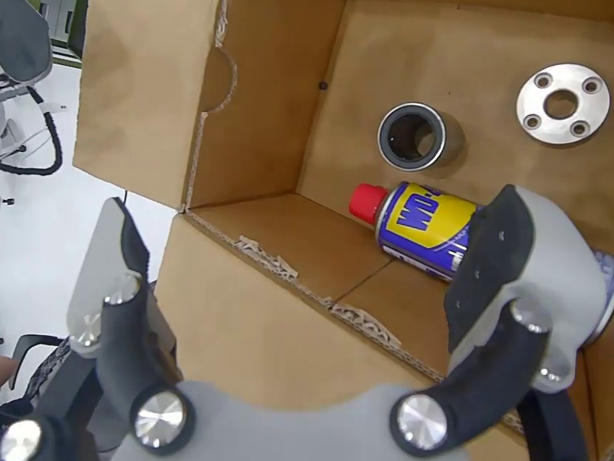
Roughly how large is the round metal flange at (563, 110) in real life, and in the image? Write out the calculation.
Real size ~ 5.7 cm
Edges: (563, 64), (563, 144)
Apparent size = 144 - 64 = 80 px
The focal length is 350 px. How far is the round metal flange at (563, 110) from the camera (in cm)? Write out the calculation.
Depth = focal length * real size / apparent size = 350 * 5.7 / 80 = 24.9 cm
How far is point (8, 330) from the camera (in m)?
2.747
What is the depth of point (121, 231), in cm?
10.0
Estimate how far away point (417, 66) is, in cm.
32.0
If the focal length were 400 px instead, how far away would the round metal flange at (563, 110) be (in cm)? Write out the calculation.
Depth = focal length * real size / apparent size = 400 * 5.7 / 80 = 28.5 cm
